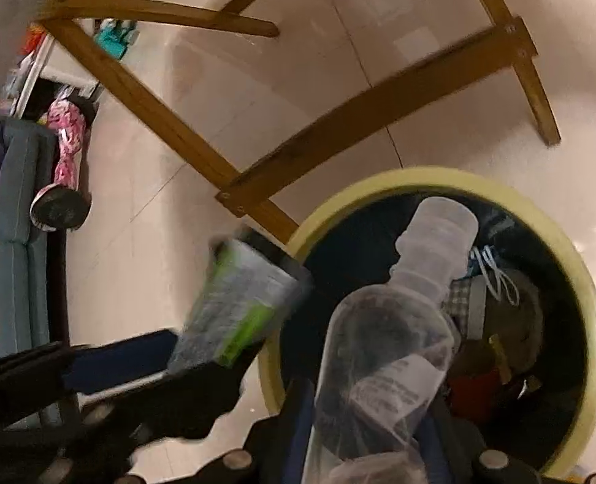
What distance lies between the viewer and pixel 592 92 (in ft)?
1.099

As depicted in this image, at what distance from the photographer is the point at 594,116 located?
0.332 meters

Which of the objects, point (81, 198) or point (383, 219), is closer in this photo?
point (383, 219)

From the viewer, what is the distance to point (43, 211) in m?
1.233

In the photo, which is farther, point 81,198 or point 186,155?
point 81,198

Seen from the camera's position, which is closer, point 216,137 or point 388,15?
point 388,15

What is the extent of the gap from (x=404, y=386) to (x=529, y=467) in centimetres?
4.5

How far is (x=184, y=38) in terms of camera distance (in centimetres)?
106.4

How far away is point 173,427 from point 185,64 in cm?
112.9

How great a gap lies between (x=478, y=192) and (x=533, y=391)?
24.5 cm

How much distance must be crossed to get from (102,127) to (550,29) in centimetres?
166.1

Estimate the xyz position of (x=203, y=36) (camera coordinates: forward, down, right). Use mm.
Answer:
(972, -609, -298)

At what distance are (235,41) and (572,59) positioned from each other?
2.479 feet

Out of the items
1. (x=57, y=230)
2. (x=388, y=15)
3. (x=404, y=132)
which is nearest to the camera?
(x=404, y=132)

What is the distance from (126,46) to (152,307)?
136.4cm

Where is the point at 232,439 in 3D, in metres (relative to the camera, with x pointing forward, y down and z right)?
(0.641, 0.369, -0.139)

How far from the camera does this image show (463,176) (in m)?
0.199

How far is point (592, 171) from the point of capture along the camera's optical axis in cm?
33.0

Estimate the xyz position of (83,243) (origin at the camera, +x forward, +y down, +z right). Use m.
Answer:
(1.364, -0.021, -0.883)

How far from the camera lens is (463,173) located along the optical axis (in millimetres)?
199

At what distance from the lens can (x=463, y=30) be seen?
468 mm

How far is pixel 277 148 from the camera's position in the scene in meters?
0.424

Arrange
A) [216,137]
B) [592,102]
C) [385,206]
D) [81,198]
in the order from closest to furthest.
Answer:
[385,206] < [592,102] < [216,137] < [81,198]
